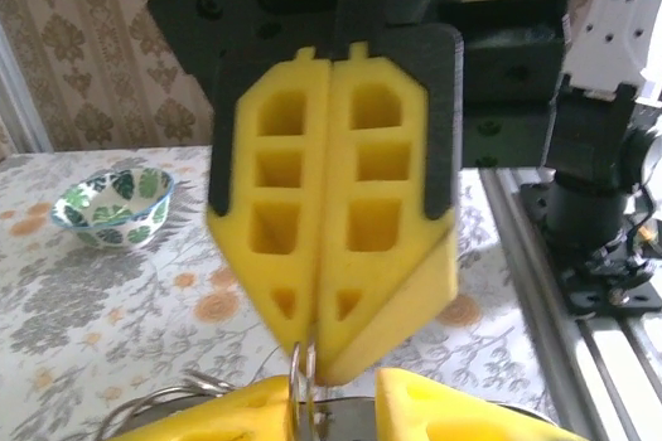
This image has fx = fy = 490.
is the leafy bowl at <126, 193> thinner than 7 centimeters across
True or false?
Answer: false
